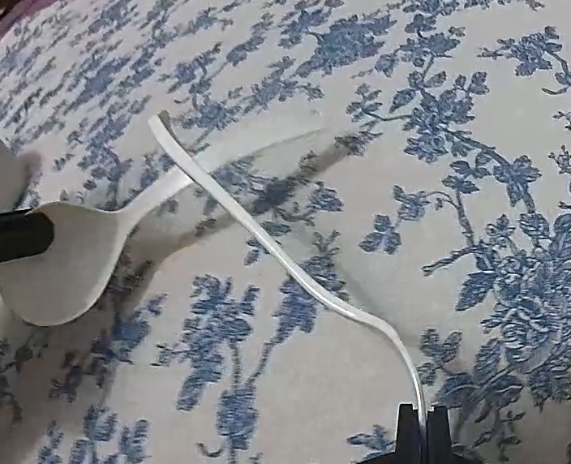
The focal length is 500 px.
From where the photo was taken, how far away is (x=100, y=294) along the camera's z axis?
0.226 meters

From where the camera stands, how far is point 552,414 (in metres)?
0.137

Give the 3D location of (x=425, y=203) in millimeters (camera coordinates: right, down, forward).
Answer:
(59, -13, 206)

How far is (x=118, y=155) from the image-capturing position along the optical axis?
320 mm

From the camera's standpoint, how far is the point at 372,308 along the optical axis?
0.186 meters

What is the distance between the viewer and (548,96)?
0.721 ft

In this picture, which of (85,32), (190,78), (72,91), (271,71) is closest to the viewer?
(271,71)

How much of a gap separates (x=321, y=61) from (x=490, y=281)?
7.27 inches

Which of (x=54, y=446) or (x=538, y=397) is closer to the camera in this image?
(x=538, y=397)

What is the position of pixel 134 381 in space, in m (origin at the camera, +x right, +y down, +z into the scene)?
(-0.070, 0.063, 0.210)

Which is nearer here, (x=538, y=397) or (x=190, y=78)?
(x=538, y=397)

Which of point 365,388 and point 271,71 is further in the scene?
point 271,71

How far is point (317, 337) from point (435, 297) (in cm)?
4.8

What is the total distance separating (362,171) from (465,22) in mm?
136

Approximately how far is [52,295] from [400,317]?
160mm

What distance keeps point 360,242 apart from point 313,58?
0.151 meters

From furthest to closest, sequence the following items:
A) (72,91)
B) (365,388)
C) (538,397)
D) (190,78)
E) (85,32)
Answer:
1. (85,32)
2. (72,91)
3. (190,78)
4. (365,388)
5. (538,397)

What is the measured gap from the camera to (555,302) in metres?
0.159

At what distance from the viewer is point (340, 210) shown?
221 mm

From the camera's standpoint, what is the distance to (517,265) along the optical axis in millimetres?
173

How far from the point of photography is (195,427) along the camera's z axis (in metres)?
0.185

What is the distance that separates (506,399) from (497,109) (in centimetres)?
14.4

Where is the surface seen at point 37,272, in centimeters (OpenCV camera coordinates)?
(-11.9, 1.4, 21.6)
